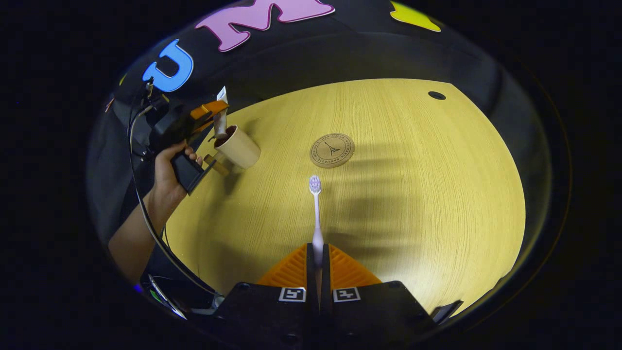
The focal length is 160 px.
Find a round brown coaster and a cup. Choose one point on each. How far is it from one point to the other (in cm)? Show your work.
Round brown coaster: pixel (331, 152), depth ≈ 30.9 cm
Cup: pixel (240, 149), depth ≈ 32.9 cm
Gap across the image ≈ 20.4 cm
Depth gap = 32.9 - 30.9 = 2.0 cm
Distance = √(gap across the image² + depth gap²) = √(20.4² + 2.0²) = 20.5 cm
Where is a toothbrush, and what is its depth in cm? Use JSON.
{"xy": [314, 181], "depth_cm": 18.3}
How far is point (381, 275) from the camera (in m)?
0.169
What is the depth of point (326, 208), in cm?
25.4
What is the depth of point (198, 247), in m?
0.307
